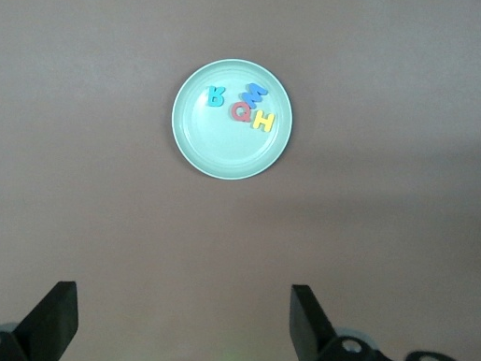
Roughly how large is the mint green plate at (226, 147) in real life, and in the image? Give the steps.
True span ~ 20.0 cm
Edges: (232, 59), (232, 179)
Span in pixels = 179 - 59 = 120 px
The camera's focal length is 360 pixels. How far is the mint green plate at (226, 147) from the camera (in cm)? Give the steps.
Depth = focal length * true span / span in pixels = 360 * 20.0 / 120 = 60.0 cm
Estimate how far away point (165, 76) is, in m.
0.62
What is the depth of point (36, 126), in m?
0.64
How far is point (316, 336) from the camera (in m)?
0.12
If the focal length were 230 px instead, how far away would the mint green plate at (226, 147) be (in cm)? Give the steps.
Depth = focal length * true span / span in pixels = 230 * 20.0 / 120 = 38.3 cm
